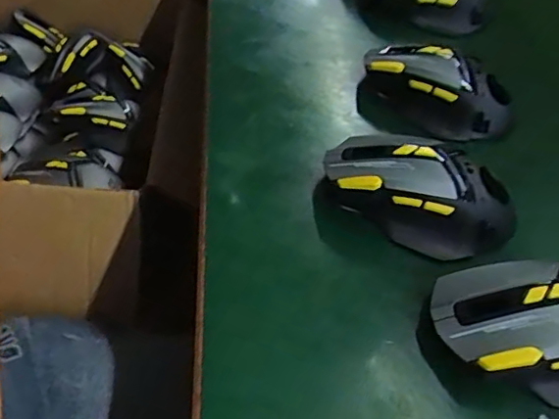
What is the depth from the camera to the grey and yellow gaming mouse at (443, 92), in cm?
40.5
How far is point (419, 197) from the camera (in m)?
0.311
